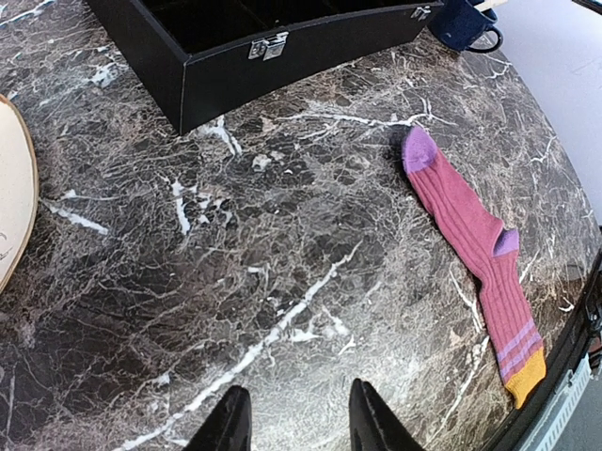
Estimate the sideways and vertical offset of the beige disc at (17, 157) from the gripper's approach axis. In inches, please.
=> 7.4 in left / 2.5 in up
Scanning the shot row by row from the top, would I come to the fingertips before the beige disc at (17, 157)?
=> no
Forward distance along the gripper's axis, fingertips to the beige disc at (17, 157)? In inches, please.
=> approx. 4.1 in
